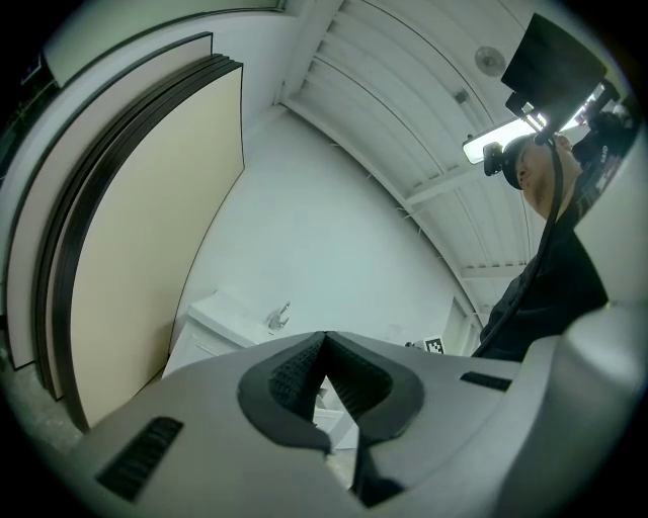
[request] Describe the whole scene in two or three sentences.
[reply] A wide-angle view from behind a gripper with dark jaws shows a white room with a ribbed ceiling and a lit lamp. Large cream-colored panels with dark edges stand on the left. A person in dark clothing, wearing gear on their head, is on the right.
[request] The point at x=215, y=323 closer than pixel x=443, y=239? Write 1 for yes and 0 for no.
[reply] 1
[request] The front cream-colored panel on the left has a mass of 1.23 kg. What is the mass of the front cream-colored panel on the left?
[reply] 1.23 kg
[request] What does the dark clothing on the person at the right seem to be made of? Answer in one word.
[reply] Fabric
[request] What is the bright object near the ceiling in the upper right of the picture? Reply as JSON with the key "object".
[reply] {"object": "ceiling light"}
